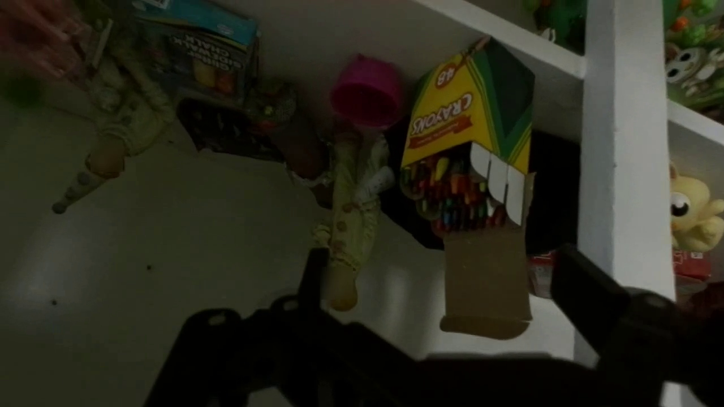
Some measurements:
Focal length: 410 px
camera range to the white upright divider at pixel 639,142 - 26.2cm
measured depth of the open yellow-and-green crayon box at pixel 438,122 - 29.5cm
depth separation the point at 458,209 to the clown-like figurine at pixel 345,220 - 9.8cm
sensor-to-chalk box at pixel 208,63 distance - 33.4cm
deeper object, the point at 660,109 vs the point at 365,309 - The point at 365,309
